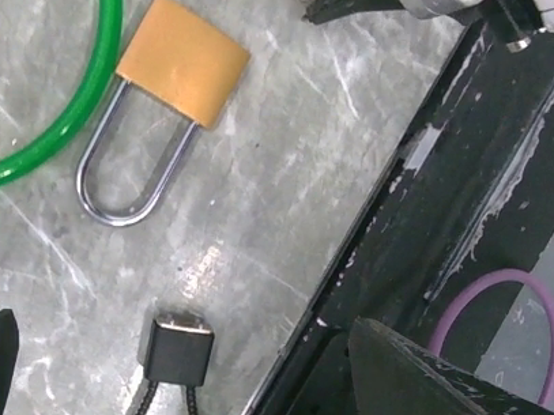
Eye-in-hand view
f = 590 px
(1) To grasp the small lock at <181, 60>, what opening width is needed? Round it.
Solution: approximately 0.05 m
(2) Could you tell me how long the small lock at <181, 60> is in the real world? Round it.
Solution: approximately 0.11 m
